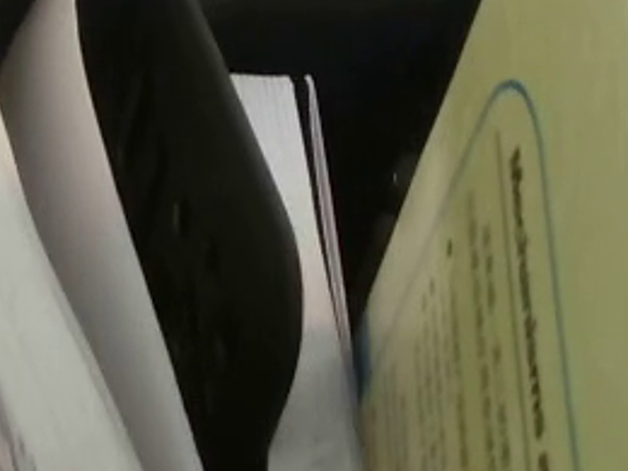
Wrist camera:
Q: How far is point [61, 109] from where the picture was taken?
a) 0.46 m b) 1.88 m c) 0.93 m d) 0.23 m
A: d)
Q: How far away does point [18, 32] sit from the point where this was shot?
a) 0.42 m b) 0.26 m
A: b)
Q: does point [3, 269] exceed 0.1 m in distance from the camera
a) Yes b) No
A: a)
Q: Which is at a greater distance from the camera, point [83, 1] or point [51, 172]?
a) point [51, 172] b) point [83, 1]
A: b)
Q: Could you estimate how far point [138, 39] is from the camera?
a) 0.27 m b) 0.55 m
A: a)
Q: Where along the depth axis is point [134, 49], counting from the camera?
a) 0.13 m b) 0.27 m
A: b)
